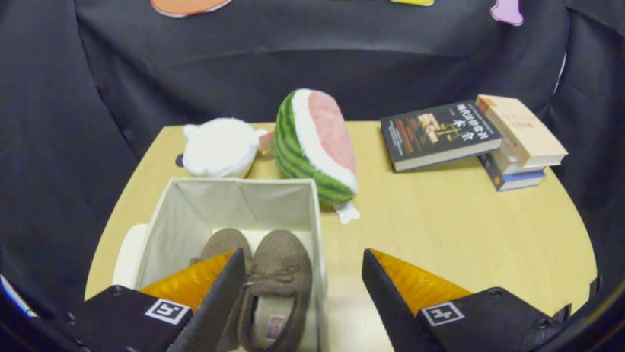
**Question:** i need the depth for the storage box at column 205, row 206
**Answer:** 31.2 cm, roughly.

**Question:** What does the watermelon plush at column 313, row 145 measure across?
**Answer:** Best guess: 13.9 cm.

